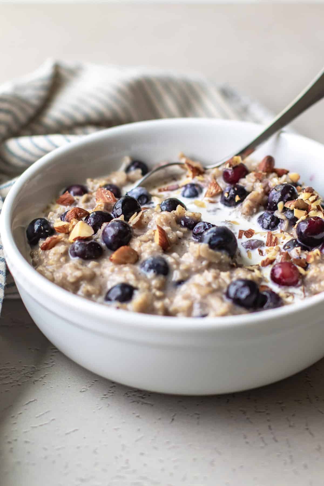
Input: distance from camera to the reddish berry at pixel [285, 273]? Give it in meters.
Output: That's 0.344 meters.
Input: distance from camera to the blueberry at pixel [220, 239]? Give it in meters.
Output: That's 0.352 meters.
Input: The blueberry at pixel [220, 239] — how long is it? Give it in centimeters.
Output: Probably 1.5 centimeters.
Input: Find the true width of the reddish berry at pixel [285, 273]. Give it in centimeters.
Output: I'd estimate 1.2 centimeters.
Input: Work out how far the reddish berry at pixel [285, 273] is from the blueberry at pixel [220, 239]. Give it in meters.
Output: I'd say 0.031 meters.
